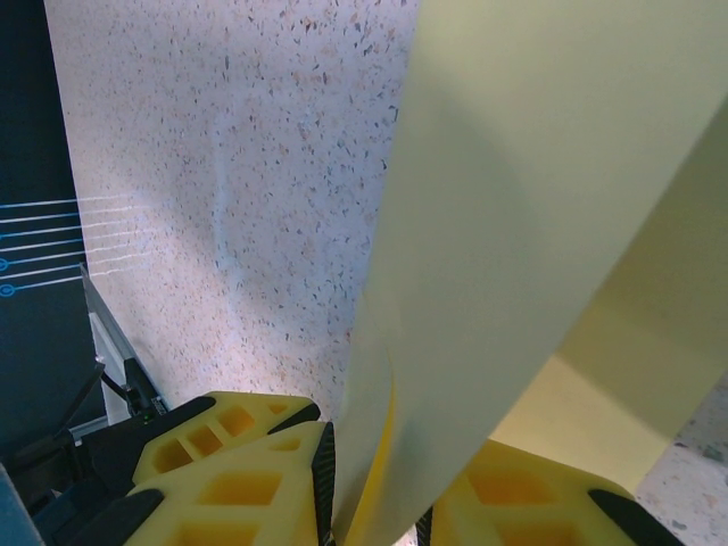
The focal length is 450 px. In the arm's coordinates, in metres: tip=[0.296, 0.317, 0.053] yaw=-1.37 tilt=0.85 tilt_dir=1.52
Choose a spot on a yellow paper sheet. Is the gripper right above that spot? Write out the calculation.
Yellow paper sheet: at (552, 116)
Where the gripper would land: (493, 372)
Offset right in the image ≈ 0.011 m
Offset up in the image ≈ 0.066 m
Image right, in the arm's axes = (cos(yaw), sin(yaw)) = (cos(-1.37), sin(-1.37)) = (0.199, -0.980)
Image up, in the arm's axes = (-sin(yaw), cos(yaw)) = (0.980, 0.199)
Move = offset right × image right + offset up × image up = 0.011 × (0.199, -0.980) + 0.066 × (0.980, 0.199) = (0.067, 0.002) m
New position = tip + move = (0.296, 0.317) + (0.067, 0.002) = (0.363, 0.319) m
Distance to move = √(0.067² + 0.002²) = 0.067 m
Lined up (within 0.02 m)? 0.067 ≥ 0.02, so no
